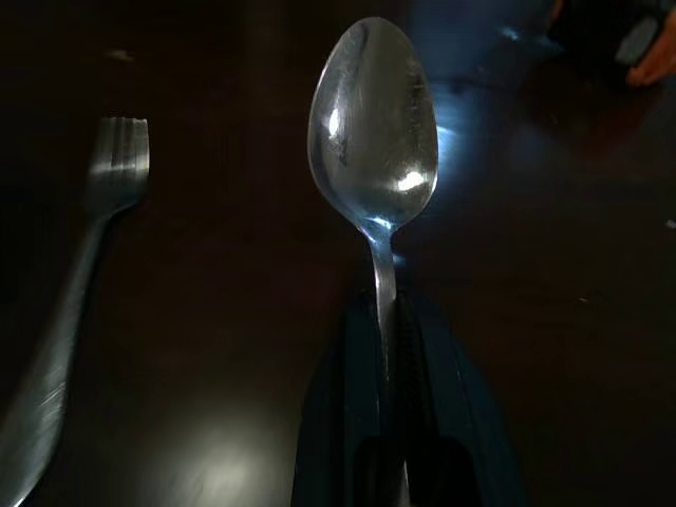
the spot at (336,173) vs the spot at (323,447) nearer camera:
the spot at (323,447)
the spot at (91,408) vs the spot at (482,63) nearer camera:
the spot at (91,408)
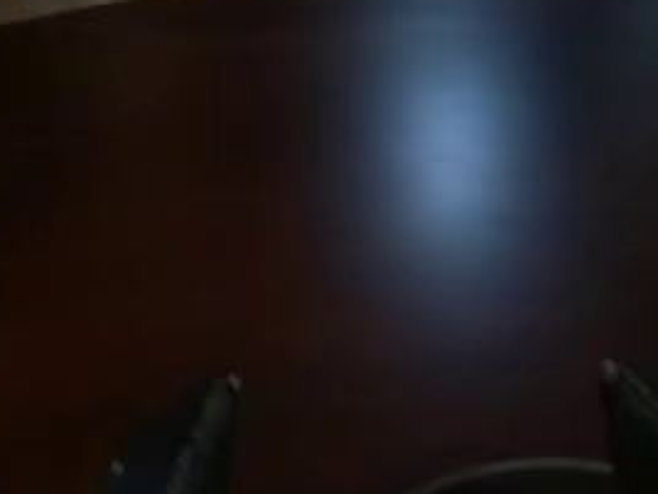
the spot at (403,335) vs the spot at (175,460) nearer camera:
the spot at (175,460)
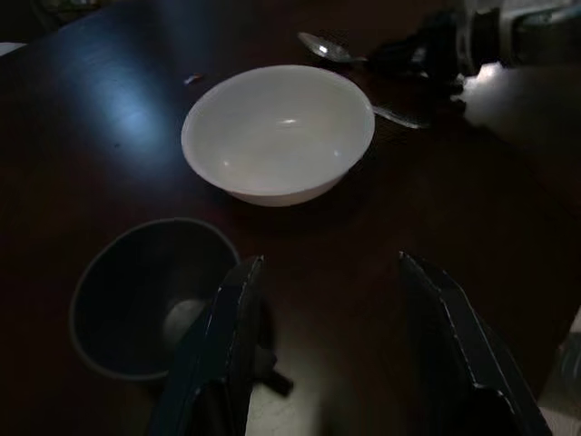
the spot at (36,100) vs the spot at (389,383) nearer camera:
the spot at (389,383)
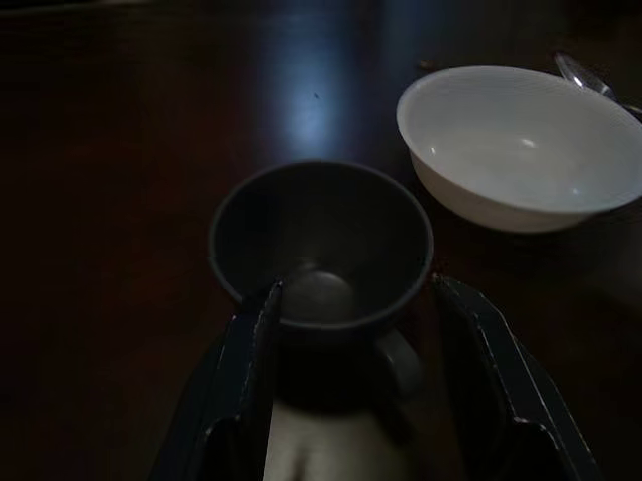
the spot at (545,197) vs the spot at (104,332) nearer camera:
the spot at (104,332)
